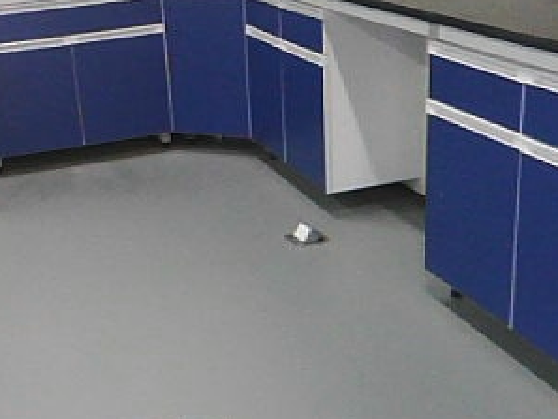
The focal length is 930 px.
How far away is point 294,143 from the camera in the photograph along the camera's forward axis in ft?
10.808

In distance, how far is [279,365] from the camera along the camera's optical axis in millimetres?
2152

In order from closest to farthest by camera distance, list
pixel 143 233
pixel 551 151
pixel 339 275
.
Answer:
pixel 551 151
pixel 339 275
pixel 143 233

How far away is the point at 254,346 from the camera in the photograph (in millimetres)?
2236

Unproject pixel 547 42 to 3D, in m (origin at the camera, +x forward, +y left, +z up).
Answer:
(1.834, -0.496, 0.311)

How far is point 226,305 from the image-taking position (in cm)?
245.5

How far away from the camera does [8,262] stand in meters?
2.805

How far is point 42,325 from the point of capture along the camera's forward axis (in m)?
2.381

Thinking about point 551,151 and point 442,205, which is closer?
point 551,151

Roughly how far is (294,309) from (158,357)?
0.408m

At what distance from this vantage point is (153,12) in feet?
12.118

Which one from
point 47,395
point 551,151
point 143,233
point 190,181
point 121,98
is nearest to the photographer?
point 551,151

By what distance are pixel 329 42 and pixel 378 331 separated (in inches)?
39.57

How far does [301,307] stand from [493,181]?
0.614 m

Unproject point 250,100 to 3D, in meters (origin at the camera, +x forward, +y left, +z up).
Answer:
(3.647, 0.112, 0.424)

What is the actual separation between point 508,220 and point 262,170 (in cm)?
160.2

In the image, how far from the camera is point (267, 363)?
216.4 centimetres

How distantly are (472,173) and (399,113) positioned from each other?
0.920 metres

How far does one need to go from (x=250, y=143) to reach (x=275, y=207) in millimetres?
784

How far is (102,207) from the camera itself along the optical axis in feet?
10.658

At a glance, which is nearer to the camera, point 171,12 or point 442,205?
point 442,205

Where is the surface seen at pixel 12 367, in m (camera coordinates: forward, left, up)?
(2.174, 0.643, -0.382)

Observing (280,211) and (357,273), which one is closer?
(357,273)
